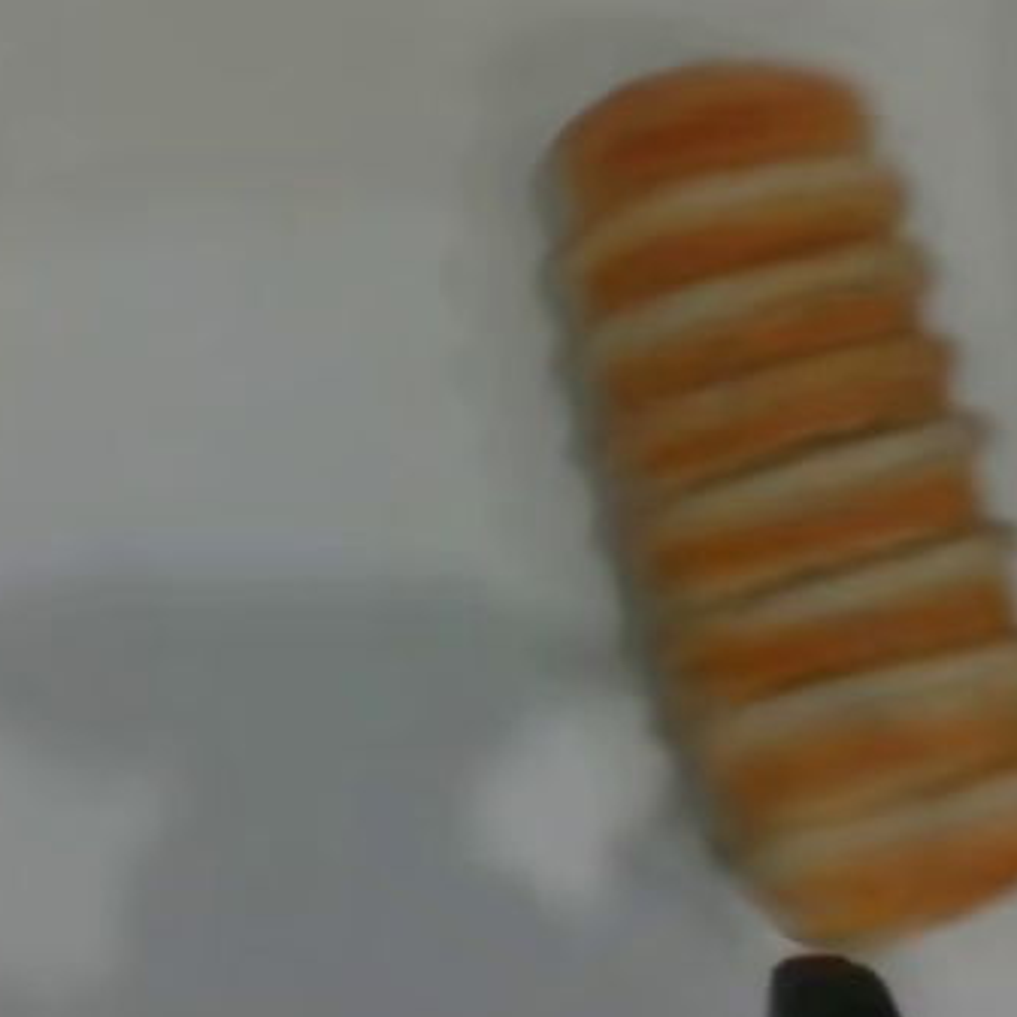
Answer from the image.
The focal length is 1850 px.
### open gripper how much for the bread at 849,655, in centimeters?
6.2

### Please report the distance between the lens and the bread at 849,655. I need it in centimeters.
29.9

